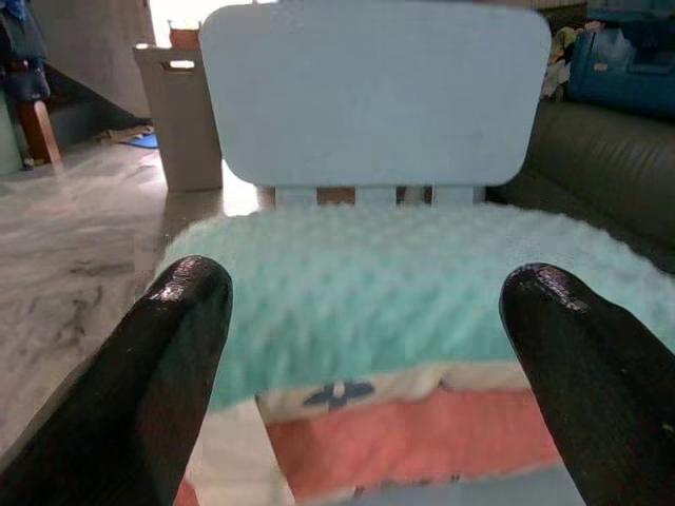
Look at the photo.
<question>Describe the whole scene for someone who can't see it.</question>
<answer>Two black gripper fingers reach toward a pale blue chair with a bumpy turquoise fabric and a patterned red and cream cloth on its seat. Behind it are a shiny grey floor and a tall grey bin-like container with a handle hole. A dark sofa with a blue case on it stands on the right.</answer>
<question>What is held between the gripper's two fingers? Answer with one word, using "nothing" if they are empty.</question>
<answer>Nothing</answer>
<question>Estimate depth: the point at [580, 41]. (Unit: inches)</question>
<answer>Approx. 49.3 inches</answer>
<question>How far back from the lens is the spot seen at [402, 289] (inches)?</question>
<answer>Approx. 11.5 inches</answer>
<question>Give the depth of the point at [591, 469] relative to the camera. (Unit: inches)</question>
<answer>Approx. 2.8 inches</answer>
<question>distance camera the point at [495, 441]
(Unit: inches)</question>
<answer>Approx. 12.2 inches</answer>
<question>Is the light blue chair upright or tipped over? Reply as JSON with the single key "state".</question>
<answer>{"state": "upright"}</answer>
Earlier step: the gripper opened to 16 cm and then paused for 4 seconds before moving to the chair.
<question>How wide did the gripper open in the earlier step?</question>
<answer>The gripper opened to 16 cm.</answer>
